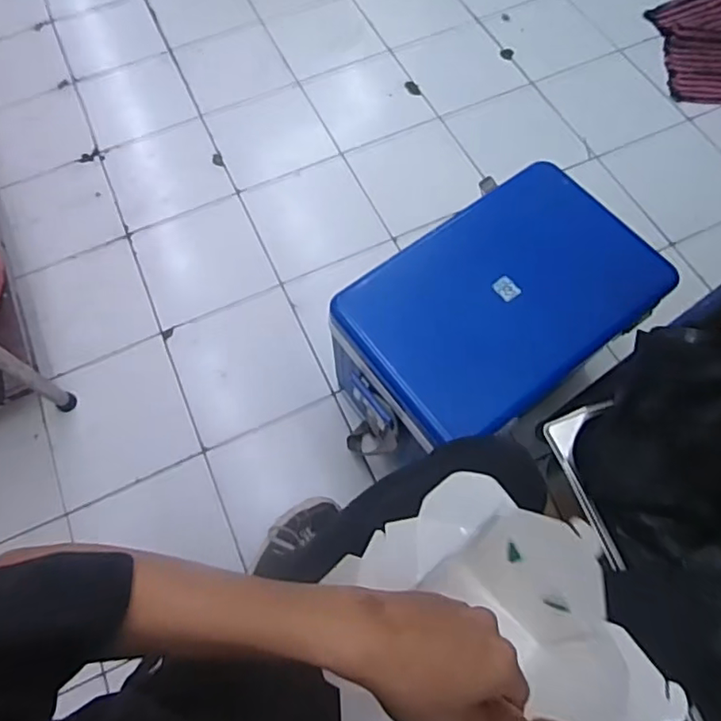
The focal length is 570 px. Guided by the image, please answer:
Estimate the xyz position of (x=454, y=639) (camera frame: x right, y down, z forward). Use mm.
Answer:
(52, 159, 354)

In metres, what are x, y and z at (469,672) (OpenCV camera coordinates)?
(0.060, 0.173, 0.348)

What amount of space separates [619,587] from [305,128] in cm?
129.6

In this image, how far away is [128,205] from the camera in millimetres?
1401

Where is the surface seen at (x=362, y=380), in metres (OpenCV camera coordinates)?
(-0.002, 0.026, 0.946)

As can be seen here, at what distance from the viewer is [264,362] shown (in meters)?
1.267

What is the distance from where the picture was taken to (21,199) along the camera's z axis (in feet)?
4.536

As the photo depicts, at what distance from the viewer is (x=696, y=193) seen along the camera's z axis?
1353 millimetres

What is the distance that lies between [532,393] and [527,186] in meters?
0.357

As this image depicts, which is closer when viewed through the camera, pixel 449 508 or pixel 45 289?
pixel 449 508

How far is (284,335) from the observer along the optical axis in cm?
129.1

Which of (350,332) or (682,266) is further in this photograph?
(682,266)

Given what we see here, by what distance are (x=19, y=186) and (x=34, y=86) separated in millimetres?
392

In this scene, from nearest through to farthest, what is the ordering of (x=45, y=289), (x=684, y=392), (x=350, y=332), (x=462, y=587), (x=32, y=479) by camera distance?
(x=462, y=587) → (x=684, y=392) → (x=350, y=332) → (x=32, y=479) → (x=45, y=289)

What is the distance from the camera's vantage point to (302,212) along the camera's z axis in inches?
56.78

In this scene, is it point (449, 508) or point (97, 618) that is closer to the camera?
point (97, 618)

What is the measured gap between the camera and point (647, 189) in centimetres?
140.8

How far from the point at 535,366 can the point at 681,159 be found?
922 millimetres

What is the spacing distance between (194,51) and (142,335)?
93.3 cm

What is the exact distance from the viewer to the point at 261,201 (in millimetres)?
1432

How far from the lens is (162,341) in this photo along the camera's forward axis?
126.8 centimetres

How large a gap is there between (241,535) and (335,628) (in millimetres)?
838

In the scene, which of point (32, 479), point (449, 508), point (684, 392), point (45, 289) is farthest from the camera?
point (45, 289)
